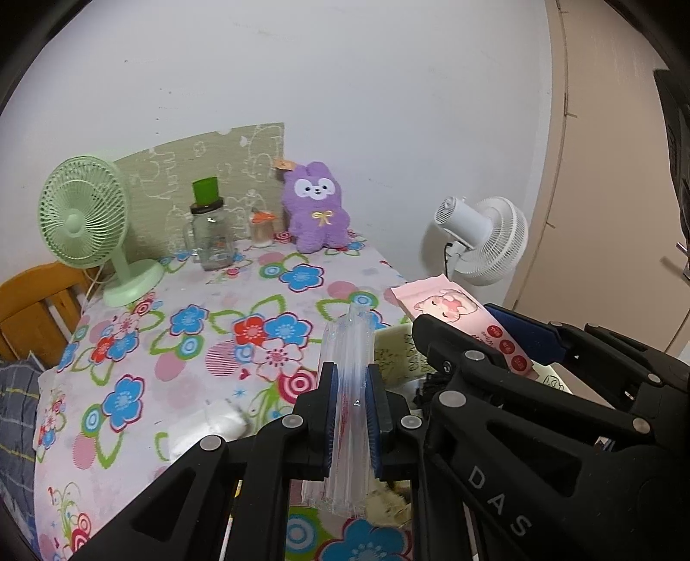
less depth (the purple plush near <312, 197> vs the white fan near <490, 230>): purple plush
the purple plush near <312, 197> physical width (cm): 11.7
